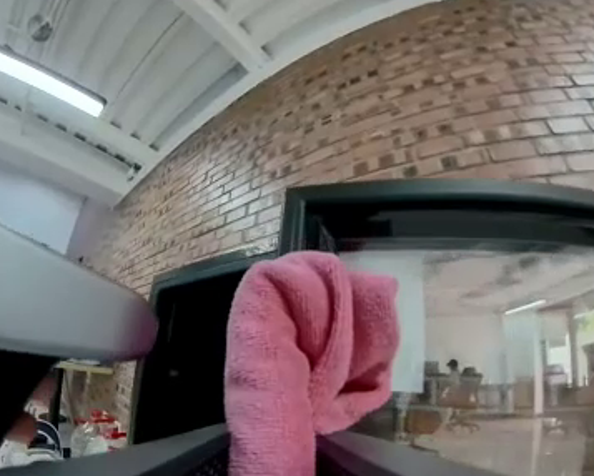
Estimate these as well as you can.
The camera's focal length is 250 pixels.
Between the spot at pixel (170, 180) and the cloth at (300, 420), which is nearer the lens?
=> cloth at (300, 420)
Between the spot at pixel (483, 391) and the spot at pixel (306, 152), which is nearer the lens?
=> spot at pixel (483, 391)
Between the spot at pixel (480, 147) and the spot at pixel (170, 128), which is nearer the lens?
=> spot at pixel (480, 147)
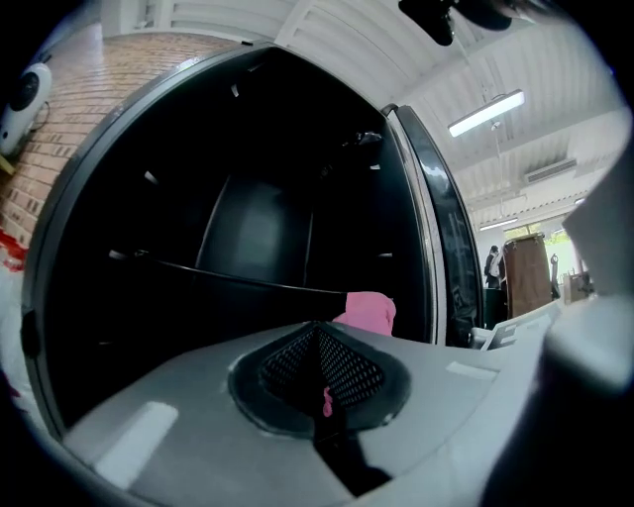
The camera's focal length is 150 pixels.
Between the open door at (436, 219) and the spot at pixel (423, 147), which is nearer the lens?
=> open door at (436, 219)
Between the spot at pixel (273, 241) and the spot at pixel (428, 262), which is nearer the lens?
=> spot at pixel (428, 262)
Between the spot at pixel (293, 234) and the spot at pixel (350, 142), which is nearer the lens?
=> spot at pixel (350, 142)
